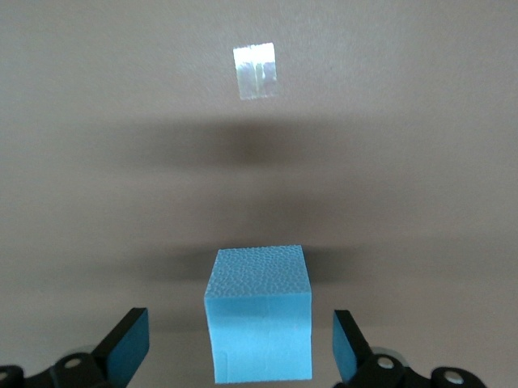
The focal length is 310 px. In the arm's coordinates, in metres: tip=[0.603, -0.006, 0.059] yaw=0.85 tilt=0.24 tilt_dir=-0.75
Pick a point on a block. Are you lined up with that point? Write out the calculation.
Block: pixel (261, 311)
Going straight down, the gripper lands at: (243, 299)
Gap right in the image ≈ 0.010 m
Gap up in the image ≈ -0.008 m
Image right, in the arm's axes = (cos(yaw), sin(yaw)) = (cos(0.85), sin(0.85)) = (0.660, 0.751)
Image up, in the arm's axes = (-sin(yaw), cos(yaw)) = (-0.751, 0.660)
Move = gap right · image right + gap up · image up = 0.010 · (0.660, 0.751) + (-0.008) · (-0.751, 0.660) = (0.013, 0.002) m
New position = tip + move = (0.603, -0.006) + (0.013, 0.002) = (0.616, -0.004) m
Distance to move = √(0.013² + 0.002²) = 0.013 m
Lined up (within 0.02 m)? 0.013 < 0.02, so yes
